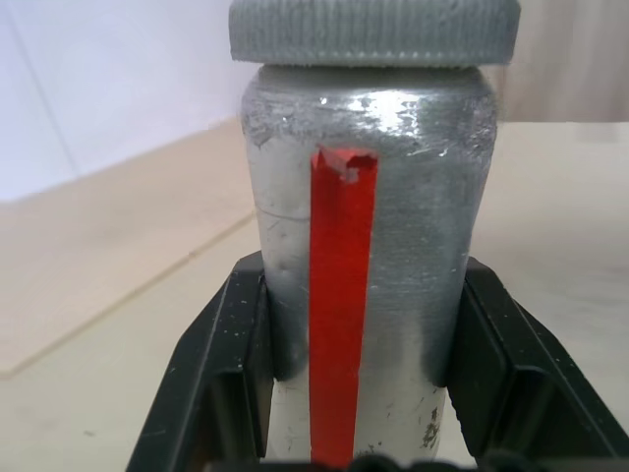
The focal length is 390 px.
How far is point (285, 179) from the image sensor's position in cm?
6.2

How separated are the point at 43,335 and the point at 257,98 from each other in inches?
10.74

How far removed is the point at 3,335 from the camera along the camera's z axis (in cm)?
26.0

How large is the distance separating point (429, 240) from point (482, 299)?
2.0 cm

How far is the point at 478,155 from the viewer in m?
0.061

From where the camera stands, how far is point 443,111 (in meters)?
0.057

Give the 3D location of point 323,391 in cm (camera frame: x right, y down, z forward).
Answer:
(0.2, 2.8, 7.0)

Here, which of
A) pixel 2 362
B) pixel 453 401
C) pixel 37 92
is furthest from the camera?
pixel 37 92

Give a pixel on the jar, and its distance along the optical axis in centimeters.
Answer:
(393, 197), 5.9 centimeters

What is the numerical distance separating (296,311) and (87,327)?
243mm

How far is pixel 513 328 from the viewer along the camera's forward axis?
6.5 centimetres

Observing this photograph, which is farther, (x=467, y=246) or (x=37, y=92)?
(x=37, y=92)

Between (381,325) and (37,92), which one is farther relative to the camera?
(37,92)

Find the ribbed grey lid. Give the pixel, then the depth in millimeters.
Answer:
[372,29], 53 millimeters

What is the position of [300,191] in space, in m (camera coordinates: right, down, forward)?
(-0.002, -0.007, 0.061)

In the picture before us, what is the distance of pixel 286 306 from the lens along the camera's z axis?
2.85 inches

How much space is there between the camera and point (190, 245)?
1.127 ft

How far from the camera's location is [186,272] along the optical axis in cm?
30.5

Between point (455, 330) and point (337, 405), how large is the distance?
0.090ft
